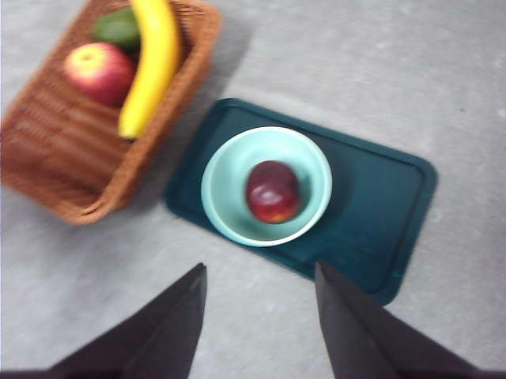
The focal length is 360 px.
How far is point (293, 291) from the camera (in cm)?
35.4
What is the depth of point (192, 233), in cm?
39.4
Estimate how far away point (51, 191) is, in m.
0.38
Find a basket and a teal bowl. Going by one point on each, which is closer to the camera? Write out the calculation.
Basket: at (66, 157), depth ≈ 44.7 cm
Teal bowl: at (229, 167), depth ≈ 37.3 cm
Depths: 37.3 < 44.7
Closer: teal bowl
